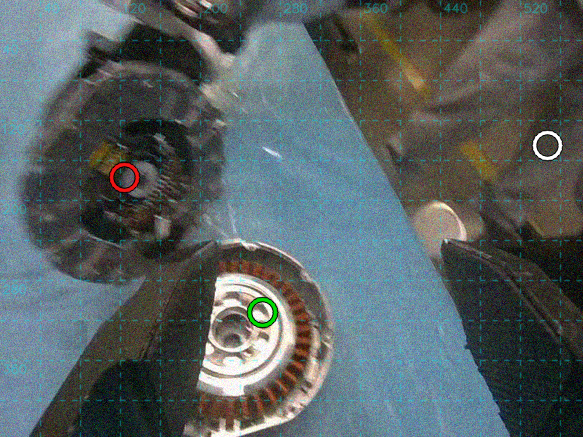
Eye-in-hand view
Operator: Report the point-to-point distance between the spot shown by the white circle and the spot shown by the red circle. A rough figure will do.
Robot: 1.08 m
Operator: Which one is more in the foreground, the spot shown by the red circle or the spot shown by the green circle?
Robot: the spot shown by the red circle
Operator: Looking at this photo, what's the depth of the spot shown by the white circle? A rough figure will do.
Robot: 0.91 m
